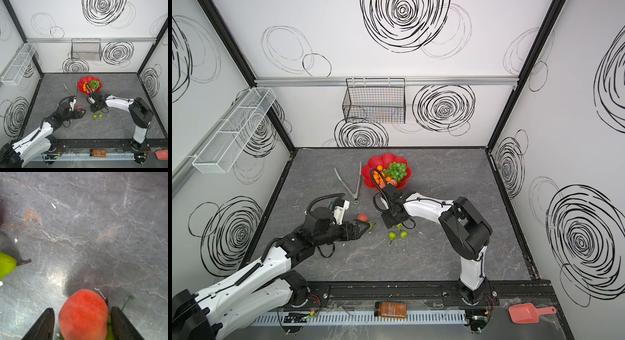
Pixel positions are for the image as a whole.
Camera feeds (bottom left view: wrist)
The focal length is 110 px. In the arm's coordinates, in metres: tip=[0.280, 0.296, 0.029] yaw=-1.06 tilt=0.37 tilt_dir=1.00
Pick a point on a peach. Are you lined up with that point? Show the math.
Peach: at (83, 320)
Where the gripper would land: (80, 313)
Gap right in the picture: about 0.005 m
Gap up in the picture: about 0.005 m (measured in the arm's xy plane; from this camera angle, the point appears below the landing spot)
Picture right, in the arm's axes = (cos(yaw), sin(yaw)) = (cos(-1.06), sin(-1.06)) = (0.489, -0.872)
Picture up, in the arm's axes = (-sin(yaw), cos(yaw)) = (0.872, 0.489)
Move = gap right * picture right + gap up * picture up = 0.005 * (0.489, -0.872) + 0.005 * (0.872, 0.489) = (0.007, -0.002) m
Goal = tip + move = (0.280, 0.296) + (0.007, -0.002) = (0.287, 0.294) m
Distance to move = sqrt(0.007^2 + (-0.002)^2) = 0.007 m
Lined up (within 0.02 m)? 0.007 < 0.02, so yes
